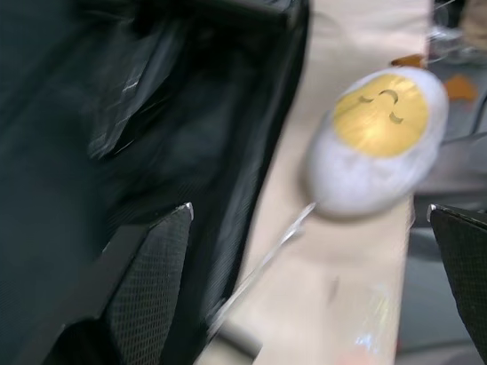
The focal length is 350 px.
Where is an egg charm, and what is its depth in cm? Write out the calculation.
Pixel: (375, 146)
Opposite edges: (334, 108), (420, 180)
Apparent size = sqrt((420 - 334)**2 + (180 - 108)**2) = 112 px
True size ~ 5.9 cm
Depth = focal length * true size / apparent size = 350 * 5.9 / 112 = 18.4 cm
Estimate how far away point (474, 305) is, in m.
0.081
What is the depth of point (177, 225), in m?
0.092
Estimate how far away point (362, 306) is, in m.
0.174
